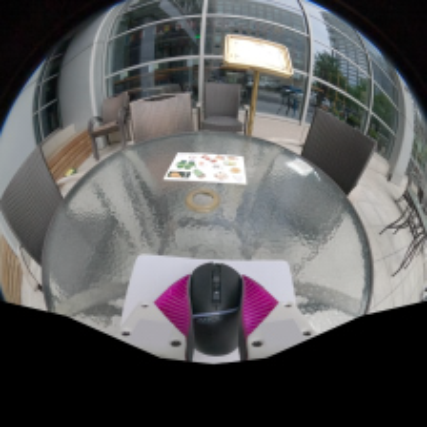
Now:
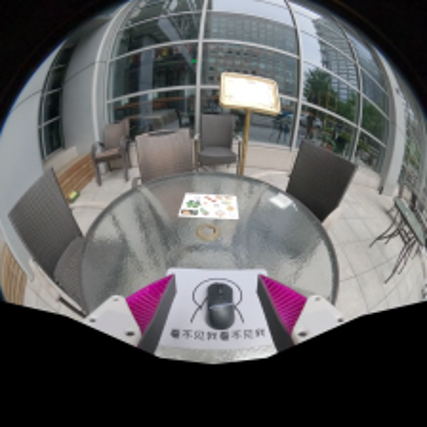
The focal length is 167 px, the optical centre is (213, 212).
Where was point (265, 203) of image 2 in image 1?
[281, 167]
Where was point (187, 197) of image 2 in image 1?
[179, 157]
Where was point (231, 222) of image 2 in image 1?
[236, 187]
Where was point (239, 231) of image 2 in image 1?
[247, 201]
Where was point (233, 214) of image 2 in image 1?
[239, 177]
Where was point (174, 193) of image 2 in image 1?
[165, 155]
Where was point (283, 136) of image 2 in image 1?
[291, 112]
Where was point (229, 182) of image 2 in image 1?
[235, 142]
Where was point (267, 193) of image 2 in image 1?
[282, 157]
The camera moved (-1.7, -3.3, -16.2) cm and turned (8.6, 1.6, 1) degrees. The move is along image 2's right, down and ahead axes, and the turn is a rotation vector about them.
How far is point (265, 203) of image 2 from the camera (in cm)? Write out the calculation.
Match in image 1: (281, 167)
Lens distortion: too large to triangulate
Depth by eye ≈ 68.3 cm
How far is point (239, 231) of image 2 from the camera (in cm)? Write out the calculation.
Match in image 1: (247, 201)
Lens distortion: small
With the camera's turn undone = (247, 201) rotated by (-8.6, -1.6, -1) degrees = (242, 226)
Disparity in y = 226 - 231 = -5 px, too small to triangulate
Depth by eye ≈ 54.3 cm
